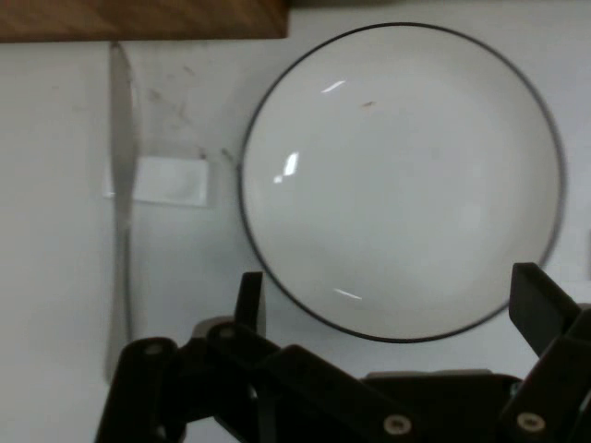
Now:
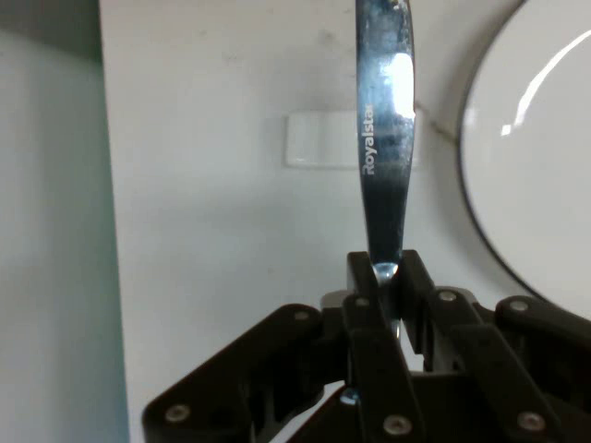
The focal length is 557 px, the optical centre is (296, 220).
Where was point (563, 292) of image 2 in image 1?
[324, 304]
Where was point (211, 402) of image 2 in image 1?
on the gripper
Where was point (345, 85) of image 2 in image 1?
[168, 132]
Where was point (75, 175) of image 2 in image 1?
out of view
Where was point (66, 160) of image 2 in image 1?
out of view
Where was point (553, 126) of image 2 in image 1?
[319, 172]
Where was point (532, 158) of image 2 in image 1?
[304, 196]
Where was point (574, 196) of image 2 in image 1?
[336, 227]
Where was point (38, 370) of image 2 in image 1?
out of view
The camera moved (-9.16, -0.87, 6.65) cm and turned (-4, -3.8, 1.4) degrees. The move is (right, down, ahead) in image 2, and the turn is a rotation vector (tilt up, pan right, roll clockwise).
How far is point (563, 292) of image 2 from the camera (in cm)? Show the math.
Same point in image 1: (324, 304)
Lens distortion: small
Without the rotation = (324, 304) rotated by (4, 3.8, -1.4) degrees = (362, 264)
Disparity in x = 362 − 563 = -201 px
Pixels from centre = 362 − 296 = 66 px
Depth = (focal length × move right − pixels from centre × move ahead) / disparity = (557 × (-9.16) − 66 × 6.65) / (-201) = (-5102.12 − 438.9) / (-201) = -5541.02 / (-201) = 27.6 cm
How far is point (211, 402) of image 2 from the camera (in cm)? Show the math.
Same point in image 1: it moves with the camera, so can't triangulate
Depth by eye ≈ 10.9 cm
